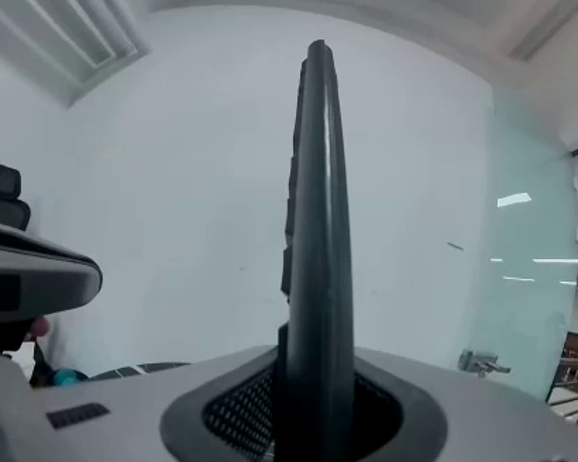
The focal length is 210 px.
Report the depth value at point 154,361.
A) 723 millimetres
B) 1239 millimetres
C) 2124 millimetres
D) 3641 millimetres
A) 723 millimetres

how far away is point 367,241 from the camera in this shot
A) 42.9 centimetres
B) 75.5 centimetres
B) 75.5 centimetres

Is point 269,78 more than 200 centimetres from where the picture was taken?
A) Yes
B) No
B) No

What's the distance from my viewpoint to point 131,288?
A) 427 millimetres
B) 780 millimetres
B) 780 millimetres

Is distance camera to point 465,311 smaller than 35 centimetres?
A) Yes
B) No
B) No

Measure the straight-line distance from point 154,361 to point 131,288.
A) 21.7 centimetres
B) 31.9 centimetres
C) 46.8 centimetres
B) 31.9 centimetres

